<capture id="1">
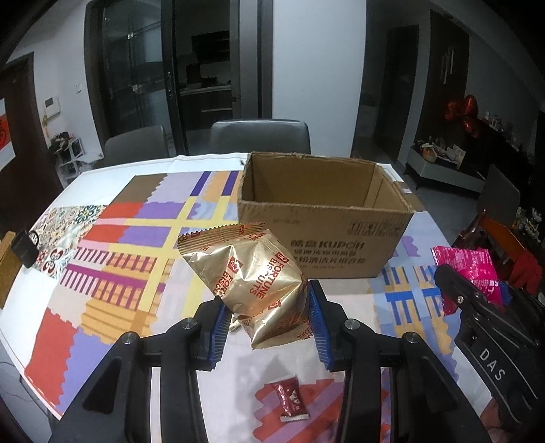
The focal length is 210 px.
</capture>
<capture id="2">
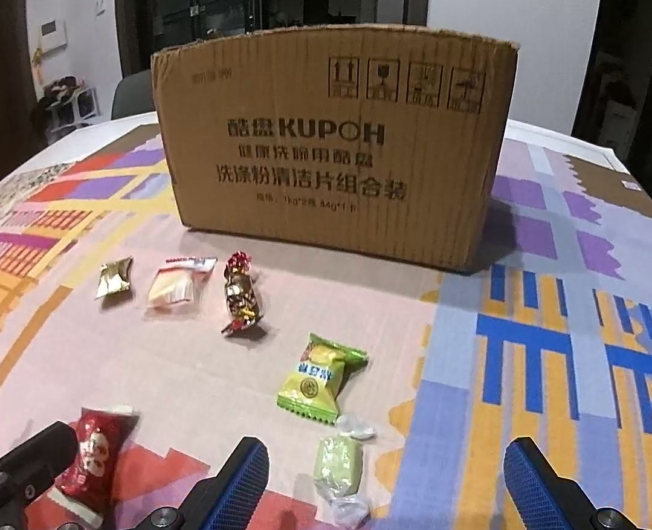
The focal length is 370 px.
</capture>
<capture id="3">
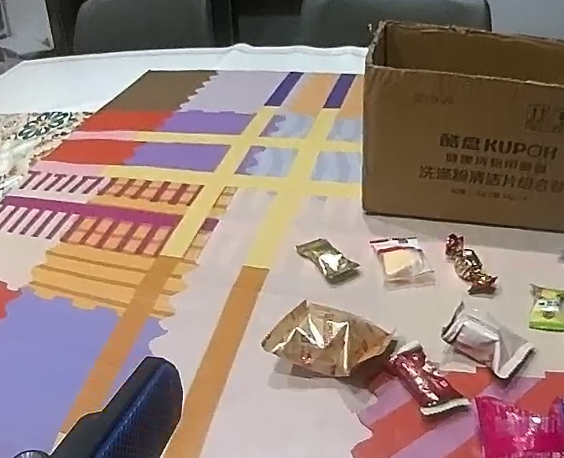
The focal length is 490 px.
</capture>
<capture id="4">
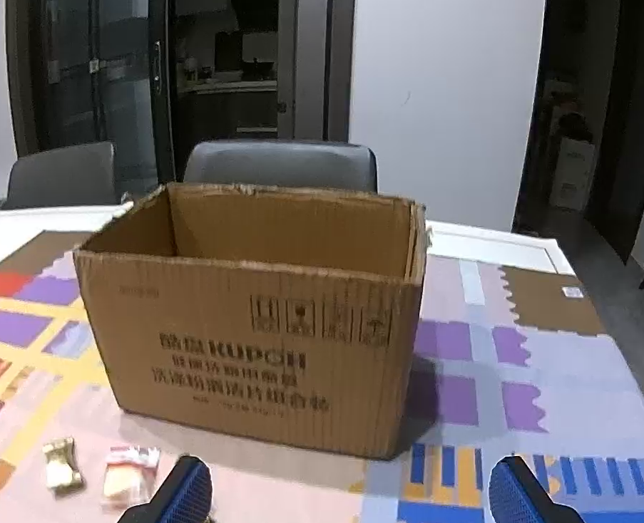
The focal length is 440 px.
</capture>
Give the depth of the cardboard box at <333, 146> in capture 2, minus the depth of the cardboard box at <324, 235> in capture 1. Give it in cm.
-4.8cm
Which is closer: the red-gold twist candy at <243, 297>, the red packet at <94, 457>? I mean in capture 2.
the red packet
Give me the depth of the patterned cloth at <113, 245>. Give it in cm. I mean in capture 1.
~38.1cm
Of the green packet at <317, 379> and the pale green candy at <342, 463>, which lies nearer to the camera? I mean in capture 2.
the pale green candy
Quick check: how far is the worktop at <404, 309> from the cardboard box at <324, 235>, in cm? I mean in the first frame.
~20.4cm
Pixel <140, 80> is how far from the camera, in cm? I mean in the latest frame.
~159.7cm
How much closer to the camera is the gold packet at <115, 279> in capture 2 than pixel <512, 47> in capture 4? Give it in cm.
93.6cm
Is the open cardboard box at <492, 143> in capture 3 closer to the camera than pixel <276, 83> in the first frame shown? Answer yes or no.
yes
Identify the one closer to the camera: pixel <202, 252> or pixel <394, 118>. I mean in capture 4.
pixel <202, 252>
